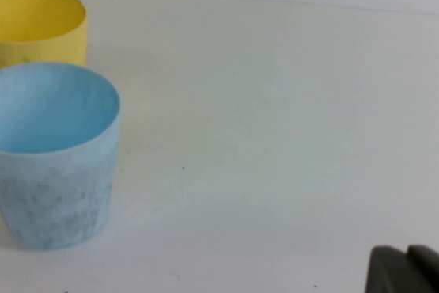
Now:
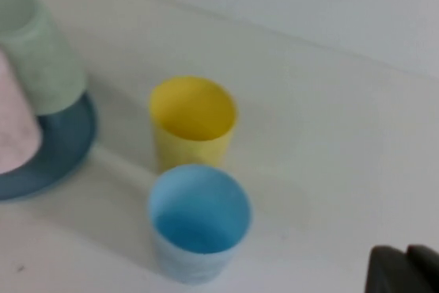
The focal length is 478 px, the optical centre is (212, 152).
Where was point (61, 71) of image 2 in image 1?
out of view
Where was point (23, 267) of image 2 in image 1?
out of view
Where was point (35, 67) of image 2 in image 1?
out of view
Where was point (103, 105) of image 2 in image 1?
out of view
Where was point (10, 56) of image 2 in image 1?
out of view
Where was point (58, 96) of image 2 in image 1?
out of view
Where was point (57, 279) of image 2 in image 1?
out of view
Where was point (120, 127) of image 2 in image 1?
out of view
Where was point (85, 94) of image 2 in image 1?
out of view
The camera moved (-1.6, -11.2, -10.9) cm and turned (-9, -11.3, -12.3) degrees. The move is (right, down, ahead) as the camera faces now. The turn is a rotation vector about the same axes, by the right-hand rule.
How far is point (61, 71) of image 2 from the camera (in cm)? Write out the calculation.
Match in image 1: out of view, so can't triangulate
Estimated depth ≈ 39.0 cm
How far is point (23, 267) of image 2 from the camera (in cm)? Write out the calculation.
Match in image 1: out of view, so can't triangulate
Estimated depth ≈ 38.9 cm
